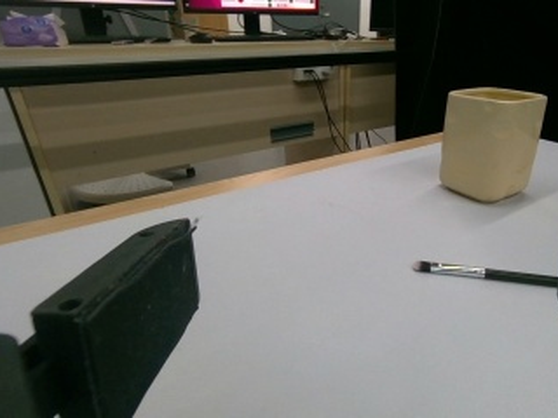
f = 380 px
From the image, the width of the cup is estimated at 0.10 m.
Depth-wise, of the cup and the brush, the nearer is the brush.
